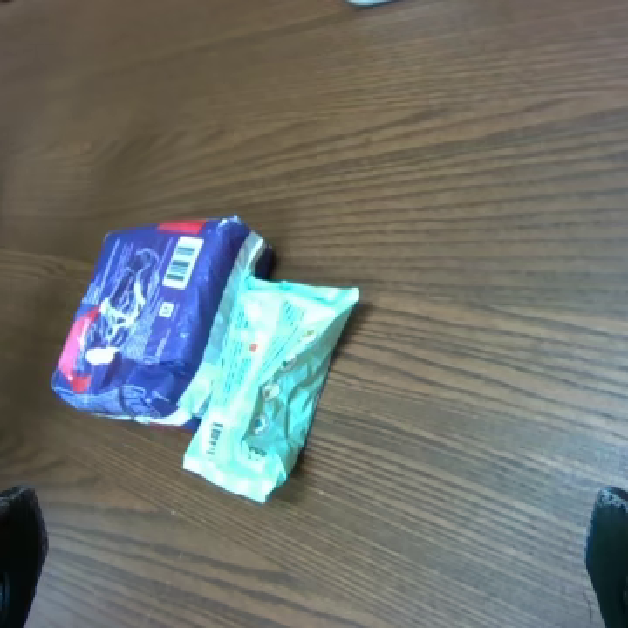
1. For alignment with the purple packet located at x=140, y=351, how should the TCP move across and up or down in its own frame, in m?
The alignment correction needed for the purple packet located at x=140, y=351 in the tool frame is 0.10 m to the left and 0.09 m down.
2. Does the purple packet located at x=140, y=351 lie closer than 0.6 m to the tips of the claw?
Yep
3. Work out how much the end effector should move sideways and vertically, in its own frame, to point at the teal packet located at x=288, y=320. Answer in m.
To center the teal packet located at x=288, y=320 on the tool axis, the gripper moves 0.01 m to the left and 0.06 m down.
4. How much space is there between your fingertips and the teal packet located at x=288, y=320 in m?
The fingertips are 0.22 m from the teal packet located at x=288, y=320.
